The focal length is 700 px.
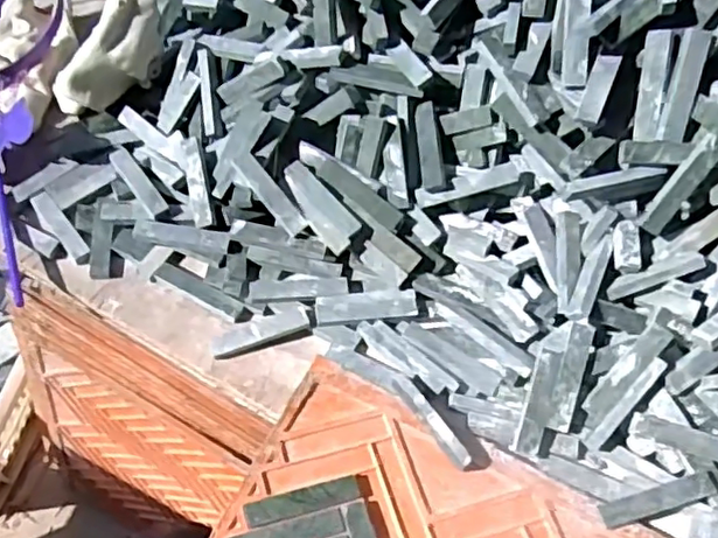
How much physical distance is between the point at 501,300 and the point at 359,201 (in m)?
0.11

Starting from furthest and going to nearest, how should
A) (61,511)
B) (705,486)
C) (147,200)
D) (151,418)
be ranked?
(61,511) → (151,418) → (147,200) → (705,486)

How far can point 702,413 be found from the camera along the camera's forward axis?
42.1 centimetres

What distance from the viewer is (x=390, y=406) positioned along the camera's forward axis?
0.42 metres

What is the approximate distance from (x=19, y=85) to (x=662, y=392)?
1.534 ft

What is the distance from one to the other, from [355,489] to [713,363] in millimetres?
216

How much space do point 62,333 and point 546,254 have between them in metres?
0.42

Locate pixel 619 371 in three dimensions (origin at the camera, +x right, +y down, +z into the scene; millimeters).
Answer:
(146, 59, 419)

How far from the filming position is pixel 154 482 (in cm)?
68.5

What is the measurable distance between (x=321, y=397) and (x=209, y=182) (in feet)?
0.52

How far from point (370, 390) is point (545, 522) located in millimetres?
119

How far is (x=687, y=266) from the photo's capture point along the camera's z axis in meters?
0.42

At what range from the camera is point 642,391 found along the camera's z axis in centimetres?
41.2

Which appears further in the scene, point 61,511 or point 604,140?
point 61,511

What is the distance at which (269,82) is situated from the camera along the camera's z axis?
1.509 feet

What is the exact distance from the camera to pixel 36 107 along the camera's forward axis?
0.48 metres

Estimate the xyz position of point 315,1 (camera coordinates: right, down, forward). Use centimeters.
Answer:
(-2.9, -17.2, 45.2)

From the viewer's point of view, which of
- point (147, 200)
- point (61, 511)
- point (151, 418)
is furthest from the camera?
point (61, 511)

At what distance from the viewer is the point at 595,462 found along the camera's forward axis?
0.42m

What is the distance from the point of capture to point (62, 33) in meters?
0.51

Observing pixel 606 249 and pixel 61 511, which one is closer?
pixel 606 249

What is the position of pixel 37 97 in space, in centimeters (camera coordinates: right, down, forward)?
(-23.1, -12.4, 48.3)
